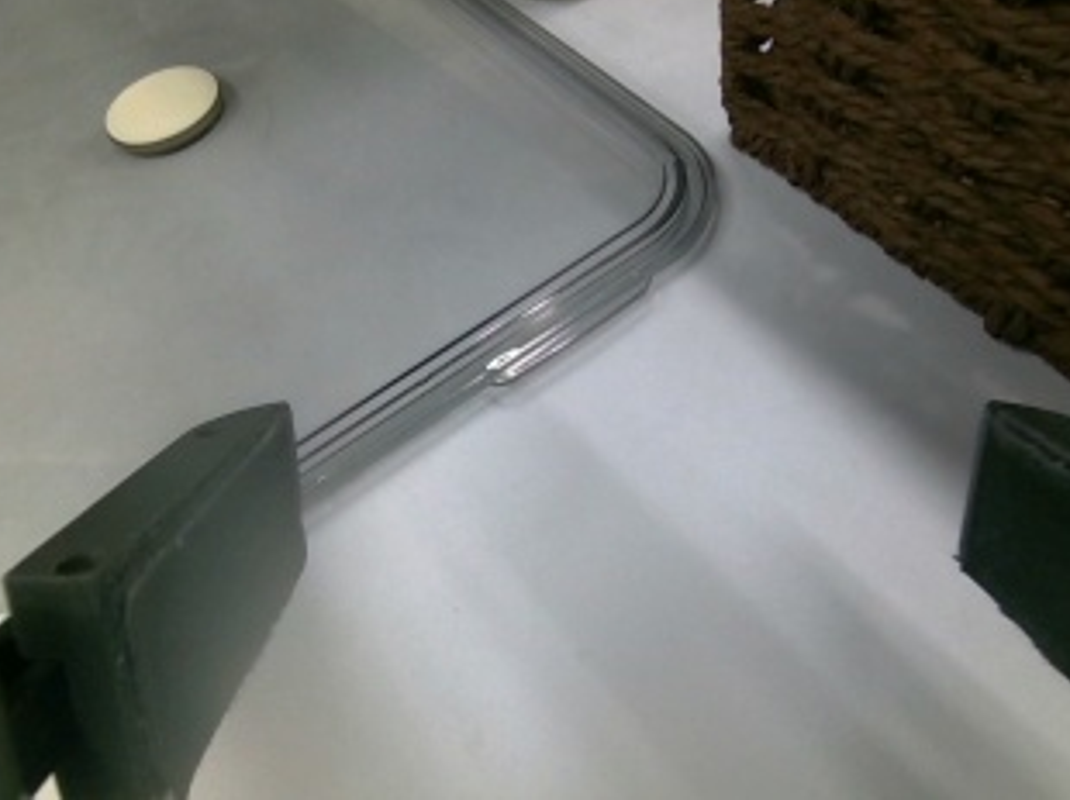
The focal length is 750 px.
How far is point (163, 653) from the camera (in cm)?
6.1
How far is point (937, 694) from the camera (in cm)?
11.7
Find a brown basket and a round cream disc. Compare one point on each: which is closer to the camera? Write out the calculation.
Brown basket: pixel (1037, 118), depth ≈ 11.8 cm
Round cream disc: pixel (160, 118), depth ≈ 22.1 cm
Comparison: 11.8 < 22.1
Closer to the camera: brown basket
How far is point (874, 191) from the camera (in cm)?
15.4
